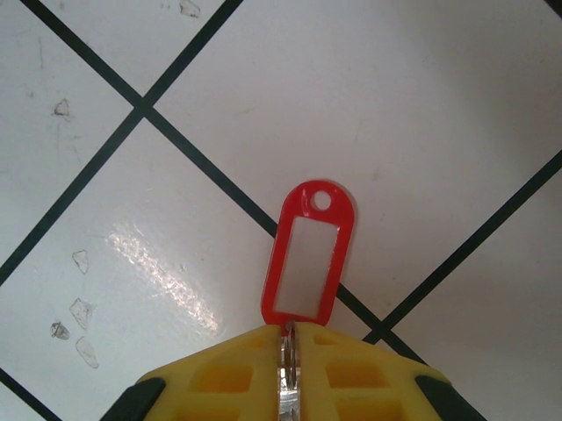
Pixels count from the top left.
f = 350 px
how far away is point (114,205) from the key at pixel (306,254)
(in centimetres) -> 6.1cm.
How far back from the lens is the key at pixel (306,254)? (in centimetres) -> 10.6cm.
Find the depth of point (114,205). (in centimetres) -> 10.7cm.
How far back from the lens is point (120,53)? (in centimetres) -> 10.1cm.
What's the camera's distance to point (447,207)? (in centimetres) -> 10.3cm.
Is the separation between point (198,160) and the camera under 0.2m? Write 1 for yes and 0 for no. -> 1
